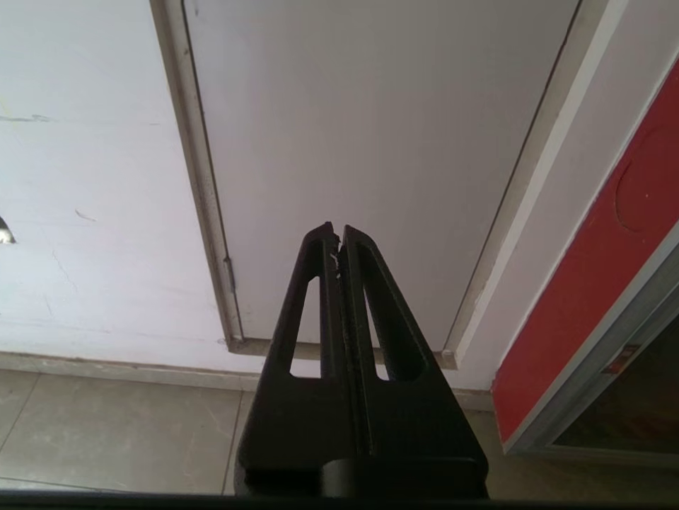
Operator: I need to know: is pixel x=235, y=250 over 400 mm from the camera?
Robot: Yes.
Operator: How far off is pixel x=87, y=84 from pixel x=235, y=250?
Robot: 403 mm.
Operator: is pixel x=181, y=292 further away than 2000 mm from cam
Robot: No.
